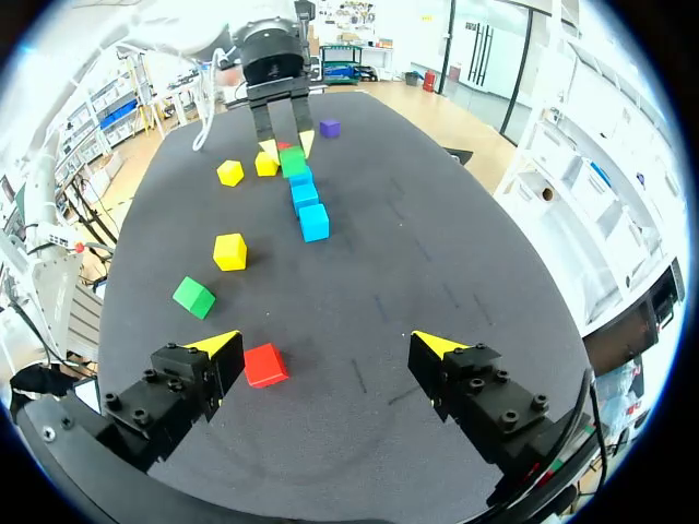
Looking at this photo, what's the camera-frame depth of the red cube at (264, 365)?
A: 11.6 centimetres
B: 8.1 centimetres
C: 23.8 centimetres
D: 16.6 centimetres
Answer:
D
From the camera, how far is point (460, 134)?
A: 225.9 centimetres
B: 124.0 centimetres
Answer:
A
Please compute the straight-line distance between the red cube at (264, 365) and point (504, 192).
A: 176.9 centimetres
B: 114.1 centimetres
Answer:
A
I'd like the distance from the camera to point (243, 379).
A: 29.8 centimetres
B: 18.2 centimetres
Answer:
B
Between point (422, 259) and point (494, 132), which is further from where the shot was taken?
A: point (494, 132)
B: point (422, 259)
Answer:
A
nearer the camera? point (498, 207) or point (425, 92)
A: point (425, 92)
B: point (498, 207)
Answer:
B
